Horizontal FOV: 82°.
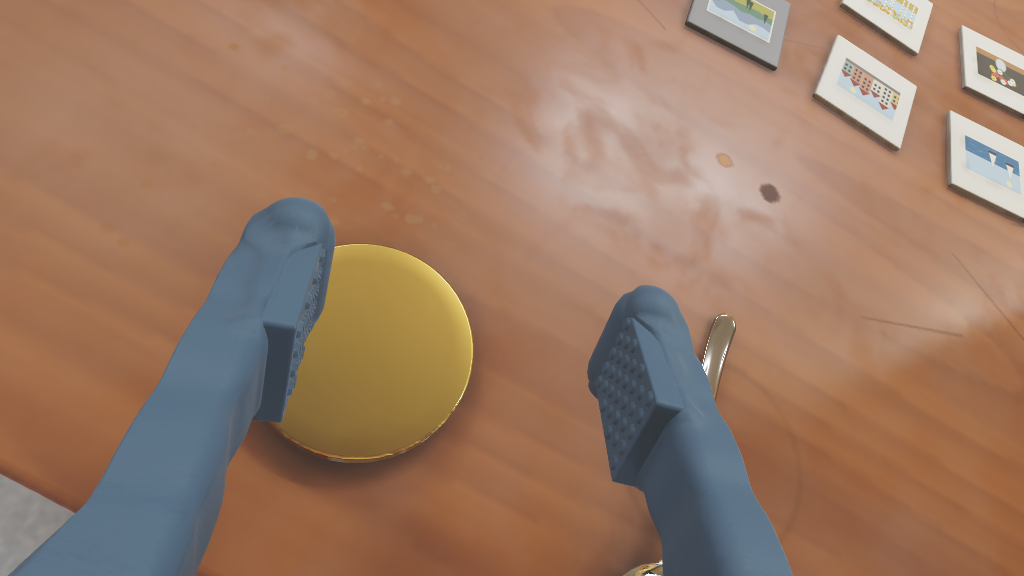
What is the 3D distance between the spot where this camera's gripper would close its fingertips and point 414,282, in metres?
0.06

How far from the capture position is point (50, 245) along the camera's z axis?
0.17m

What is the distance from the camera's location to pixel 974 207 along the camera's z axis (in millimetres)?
289

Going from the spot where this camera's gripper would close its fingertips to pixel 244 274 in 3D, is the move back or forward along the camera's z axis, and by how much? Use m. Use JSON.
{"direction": "back", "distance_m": 0.034}

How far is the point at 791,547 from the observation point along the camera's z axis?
0.653ft

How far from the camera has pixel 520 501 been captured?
181 mm

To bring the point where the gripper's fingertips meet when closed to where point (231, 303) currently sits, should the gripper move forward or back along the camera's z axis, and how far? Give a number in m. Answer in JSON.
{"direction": "back", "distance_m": 0.039}

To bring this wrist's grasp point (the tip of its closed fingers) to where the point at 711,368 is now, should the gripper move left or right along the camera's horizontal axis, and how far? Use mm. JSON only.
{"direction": "right", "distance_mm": 81}

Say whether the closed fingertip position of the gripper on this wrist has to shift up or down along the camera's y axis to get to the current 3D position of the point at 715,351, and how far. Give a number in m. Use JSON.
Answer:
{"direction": "down", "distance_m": 0.020}

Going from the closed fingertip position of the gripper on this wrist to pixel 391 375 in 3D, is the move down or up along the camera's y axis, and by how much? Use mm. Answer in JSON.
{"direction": "down", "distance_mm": 23}

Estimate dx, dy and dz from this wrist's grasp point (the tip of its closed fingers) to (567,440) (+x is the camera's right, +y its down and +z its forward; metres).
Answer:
(0.027, 0.046, 0.057)

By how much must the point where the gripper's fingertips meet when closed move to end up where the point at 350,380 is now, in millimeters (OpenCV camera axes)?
(-38, 23, 36)

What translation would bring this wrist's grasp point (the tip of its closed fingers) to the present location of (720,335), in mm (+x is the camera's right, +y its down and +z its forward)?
(87, 14, 84)

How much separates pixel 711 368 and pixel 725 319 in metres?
0.02

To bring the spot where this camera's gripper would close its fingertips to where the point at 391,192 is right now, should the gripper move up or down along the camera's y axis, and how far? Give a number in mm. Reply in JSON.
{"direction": "up", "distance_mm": 37}

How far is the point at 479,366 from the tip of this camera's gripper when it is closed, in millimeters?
62

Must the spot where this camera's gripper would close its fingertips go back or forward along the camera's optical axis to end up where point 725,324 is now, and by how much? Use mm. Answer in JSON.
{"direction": "forward", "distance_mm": 86}

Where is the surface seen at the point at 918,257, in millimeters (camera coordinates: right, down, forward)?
(183, -14, 266)
